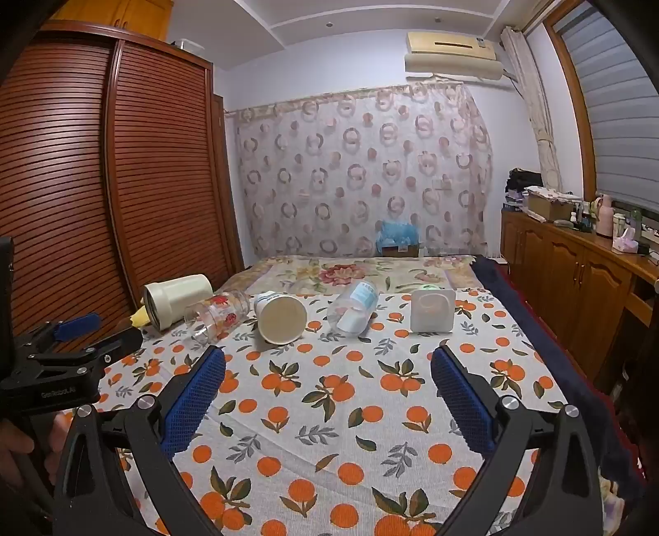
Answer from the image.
As the crow flies, the surface at (x=193, y=325) to the surface at (x=452, y=264) is 1.35 metres.
The z-distance from the camera to the surface at (x=452, y=264) is 1.34 metres.
Depth-wise, of the surface at (x=329, y=220) and the surface at (x=193, y=325), the nearer is the surface at (x=193, y=325).
The estimated distance from the surface at (x=229, y=158) to the surface at (x=208, y=225) is 1.26 metres.
Checking the surface at (x=255, y=104) against the surface at (x=318, y=483), the farther from the camera turns out to be the surface at (x=255, y=104).
Relative to the camera, the surface at (x=208, y=225) sits at a depth of 1.30 metres.
The photo places the surface at (x=229, y=158) at a depth of 2.15 metres.
Measured in 3D, the distance from the surface at (x=255, y=104) to the surface at (x=318, y=483) is 2.71 metres.
